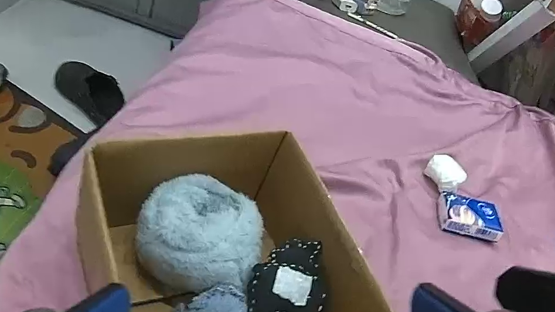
1. From this photo, how wide is the fluffy pale-blue plush seen at [200, 233]?
0.086 meters
2. Now determine: the pink sheet seen at [370, 103] or the fluffy pale-blue plush seen at [200, 233], which is farther from the camera?
the pink sheet
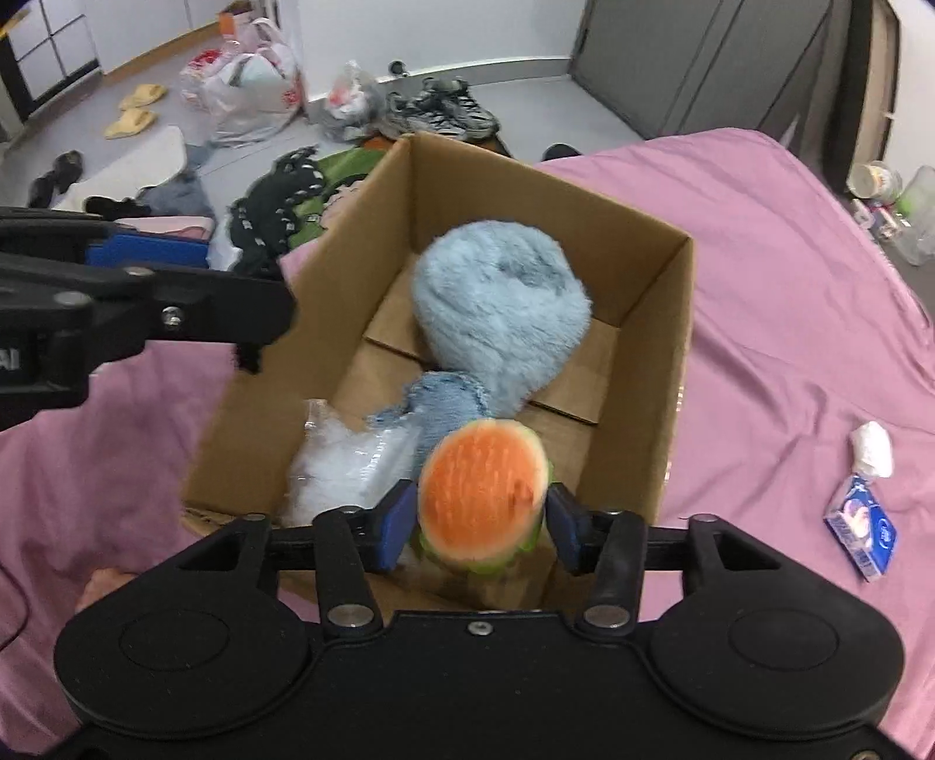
3. From this photo, how wide is the blue fluffy plush seen at [501, 307]?
0.083 meters
4. Now determine: the box seen at [352, 349] or the blue fluffy plush seen at [501, 307], which is farther from the camera?
the box
